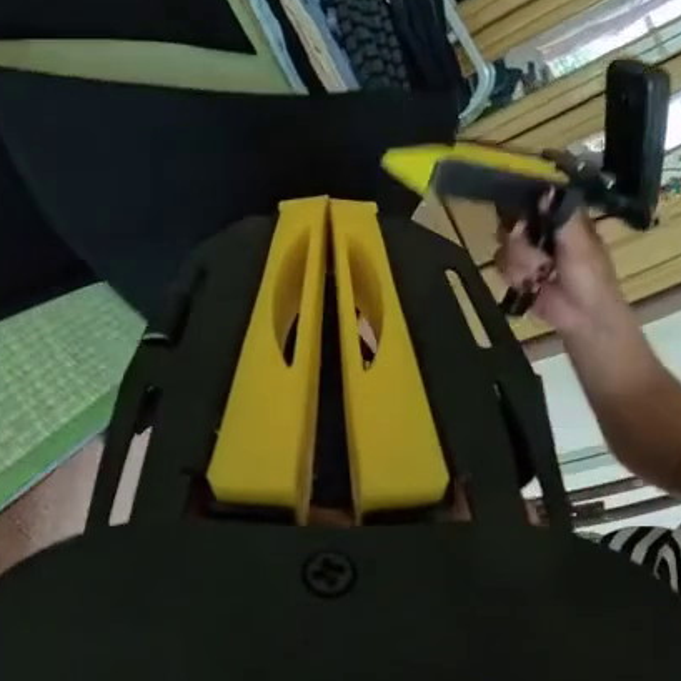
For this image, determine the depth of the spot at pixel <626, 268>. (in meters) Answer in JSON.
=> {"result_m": 1.535}
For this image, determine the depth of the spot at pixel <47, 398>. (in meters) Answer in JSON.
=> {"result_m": 0.289}
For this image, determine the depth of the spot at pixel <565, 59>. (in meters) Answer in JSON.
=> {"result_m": 1.245}
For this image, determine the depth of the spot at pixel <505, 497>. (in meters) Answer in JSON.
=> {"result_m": 0.068}
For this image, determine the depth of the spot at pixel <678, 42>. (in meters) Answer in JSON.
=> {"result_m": 1.040}
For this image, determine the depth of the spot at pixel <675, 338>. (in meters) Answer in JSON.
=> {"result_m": 1.509}
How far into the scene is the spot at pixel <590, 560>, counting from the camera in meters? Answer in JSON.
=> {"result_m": 0.056}
